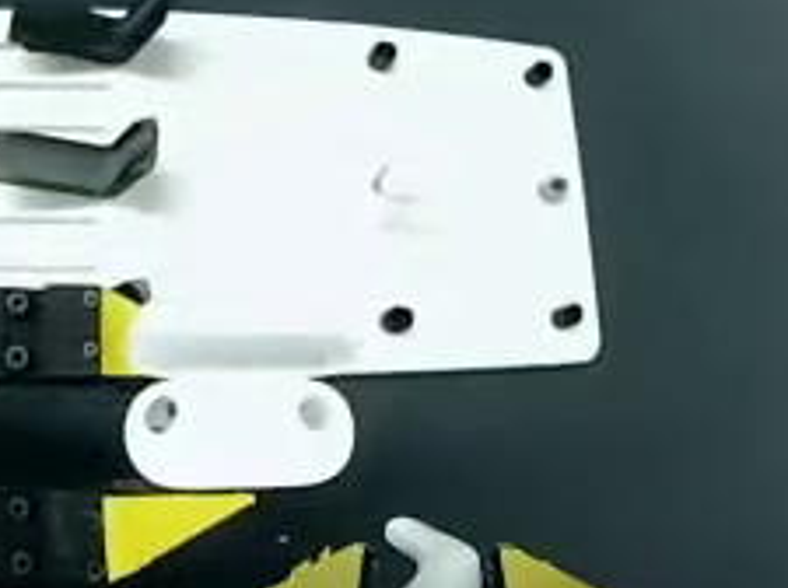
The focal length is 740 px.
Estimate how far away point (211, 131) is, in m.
0.297
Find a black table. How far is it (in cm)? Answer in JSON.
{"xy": [772, 271], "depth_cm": 39.8}
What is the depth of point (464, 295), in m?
0.320
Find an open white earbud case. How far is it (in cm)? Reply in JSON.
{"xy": [260, 421], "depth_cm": 15.4}
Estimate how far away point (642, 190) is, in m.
0.376
